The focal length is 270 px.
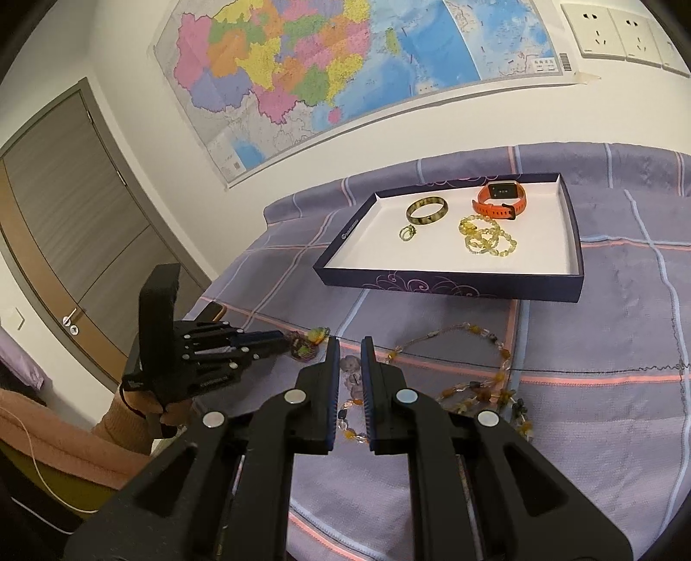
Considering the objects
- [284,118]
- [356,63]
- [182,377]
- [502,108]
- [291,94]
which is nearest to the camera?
[182,377]

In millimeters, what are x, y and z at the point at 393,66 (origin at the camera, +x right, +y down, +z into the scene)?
(72, -339, 322)

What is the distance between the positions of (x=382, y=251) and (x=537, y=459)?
12.33 inches

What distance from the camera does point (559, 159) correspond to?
0.886 feet

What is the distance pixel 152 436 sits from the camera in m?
0.203

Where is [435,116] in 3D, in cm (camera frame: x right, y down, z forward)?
(14.2, -26.4, 35.9)

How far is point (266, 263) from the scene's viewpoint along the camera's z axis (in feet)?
1.617

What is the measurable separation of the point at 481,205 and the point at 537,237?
8.4 cm

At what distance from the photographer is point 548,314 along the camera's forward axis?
0.554 ft

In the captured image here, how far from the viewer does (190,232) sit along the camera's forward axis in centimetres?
128.9

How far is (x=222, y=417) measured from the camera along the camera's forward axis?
63mm

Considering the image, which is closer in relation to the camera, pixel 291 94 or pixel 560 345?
pixel 560 345

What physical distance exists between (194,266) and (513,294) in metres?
1.609

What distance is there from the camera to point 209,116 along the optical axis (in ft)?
1.925

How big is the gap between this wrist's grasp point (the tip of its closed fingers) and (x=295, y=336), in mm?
180

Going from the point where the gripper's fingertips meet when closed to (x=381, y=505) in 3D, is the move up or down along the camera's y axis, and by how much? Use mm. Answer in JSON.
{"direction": "down", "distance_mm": 112}

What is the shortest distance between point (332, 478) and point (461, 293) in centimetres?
19.2

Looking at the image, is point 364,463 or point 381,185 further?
point 381,185

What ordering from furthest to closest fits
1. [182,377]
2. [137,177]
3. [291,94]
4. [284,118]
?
[137,177] → [284,118] → [291,94] → [182,377]

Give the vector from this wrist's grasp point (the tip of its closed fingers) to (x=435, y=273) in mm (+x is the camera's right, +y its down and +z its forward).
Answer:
(77, -40, 99)

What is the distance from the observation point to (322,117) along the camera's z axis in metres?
0.457

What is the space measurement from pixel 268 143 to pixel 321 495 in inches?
26.50

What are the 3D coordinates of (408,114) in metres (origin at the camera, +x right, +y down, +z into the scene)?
(0.101, -0.277, 0.381)

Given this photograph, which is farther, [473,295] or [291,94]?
[291,94]

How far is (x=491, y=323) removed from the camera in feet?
0.640

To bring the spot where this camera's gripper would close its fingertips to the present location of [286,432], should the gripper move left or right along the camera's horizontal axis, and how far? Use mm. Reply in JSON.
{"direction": "left", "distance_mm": 18}

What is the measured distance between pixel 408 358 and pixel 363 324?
0.068 meters
